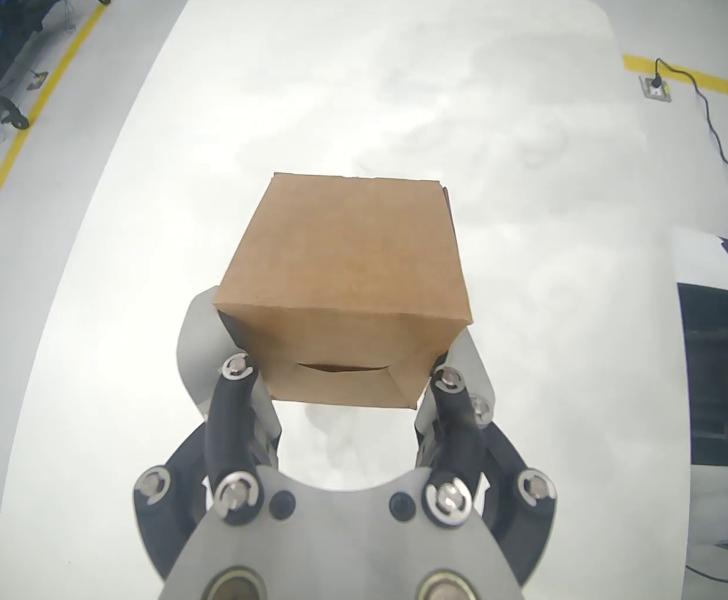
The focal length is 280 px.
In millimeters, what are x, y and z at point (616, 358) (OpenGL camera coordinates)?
(215, -49, -240)

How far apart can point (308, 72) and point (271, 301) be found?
1.157ft

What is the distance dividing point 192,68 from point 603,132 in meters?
0.483

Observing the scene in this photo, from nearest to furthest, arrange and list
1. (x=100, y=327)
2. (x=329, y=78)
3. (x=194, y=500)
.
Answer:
1. (x=194, y=500)
2. (x=100, y=327)
3. (x=329, y=78)

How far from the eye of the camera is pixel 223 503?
53 millimetres

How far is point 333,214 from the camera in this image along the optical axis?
115 mm

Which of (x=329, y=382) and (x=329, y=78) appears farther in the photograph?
(x=329, y=78)

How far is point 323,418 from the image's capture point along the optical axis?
0.219m

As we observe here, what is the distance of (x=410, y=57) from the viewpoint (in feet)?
1.057

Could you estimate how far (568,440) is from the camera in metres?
0.219

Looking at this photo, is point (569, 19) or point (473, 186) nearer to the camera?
point (473, 186)

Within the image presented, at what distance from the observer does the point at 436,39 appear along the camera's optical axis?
0.331 m

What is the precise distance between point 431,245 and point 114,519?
306 mm

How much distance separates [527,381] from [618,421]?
0.263 feet

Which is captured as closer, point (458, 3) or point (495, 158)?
point (495, 158)

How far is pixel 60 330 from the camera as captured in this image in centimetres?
23.5

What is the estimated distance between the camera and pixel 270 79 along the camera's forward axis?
0.315 metres

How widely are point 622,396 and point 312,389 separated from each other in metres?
0.264

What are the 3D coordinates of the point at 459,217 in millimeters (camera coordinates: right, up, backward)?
(89, 78, -271)

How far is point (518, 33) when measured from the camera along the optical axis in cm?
33.8

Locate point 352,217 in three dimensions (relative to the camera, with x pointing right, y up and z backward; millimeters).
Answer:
(-5, 33, -114)

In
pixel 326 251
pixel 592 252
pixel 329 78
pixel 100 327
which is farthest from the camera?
pixel 329 78

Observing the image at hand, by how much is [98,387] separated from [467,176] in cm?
39.5
